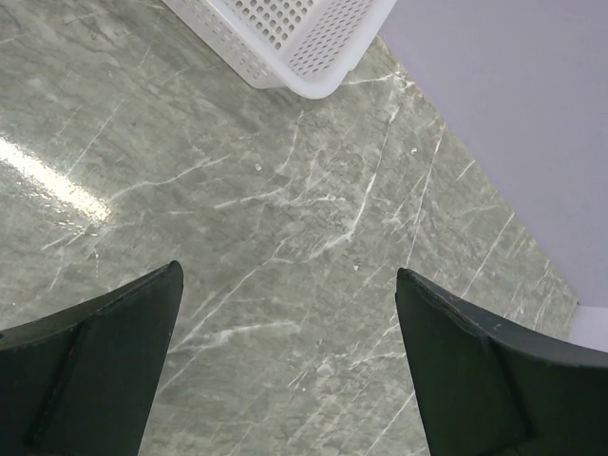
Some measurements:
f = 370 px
### More than 20cm between the camera and point (349, 36)?
yes

### What depth would a depth sensor at the camera report for point (133, 274)?
33.2cm

### Between point (192, 47) and point (395, 331), how far is it?
42.2cm

### Which is the closer of the two, point (184, 316) or point (395, 331)?
point (184, 316)

### How far are point (85, 375) and point (184, 316) from each other?
28.2cm

### Say the depth of point (76, 418).
8.2cm

### Can you estimate how far point (133, 274) is from point (349, 36)?
30.2cm

### Does the camera see point (85, 375) at a greater distance than point (192, 47)?
no

